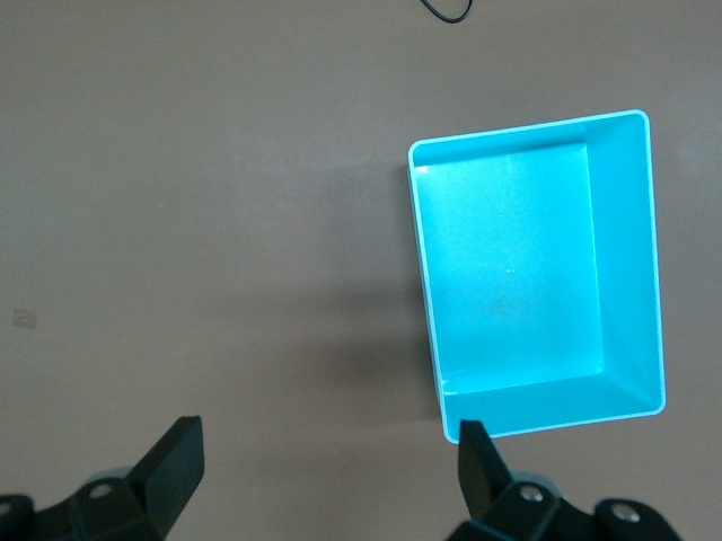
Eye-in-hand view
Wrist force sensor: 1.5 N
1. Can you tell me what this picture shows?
An empty bright blue bin sits on a plain greyish surface, with black gripper parts at the bottom edge and a bit of dark cable at the top.
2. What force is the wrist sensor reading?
The wrist force sensor reads 1.5 N.
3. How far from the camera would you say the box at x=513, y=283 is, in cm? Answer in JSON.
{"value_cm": 55}
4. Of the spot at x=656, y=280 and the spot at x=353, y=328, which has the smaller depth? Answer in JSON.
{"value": "spot at x=656, y=280"}
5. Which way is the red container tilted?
The container is blue, not red.
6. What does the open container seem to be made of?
It seems to be made of plastic.
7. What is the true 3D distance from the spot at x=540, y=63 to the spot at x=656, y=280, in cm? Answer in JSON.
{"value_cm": 28}
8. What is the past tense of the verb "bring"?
Brought
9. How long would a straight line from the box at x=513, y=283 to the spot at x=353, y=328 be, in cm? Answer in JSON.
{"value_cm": 21}
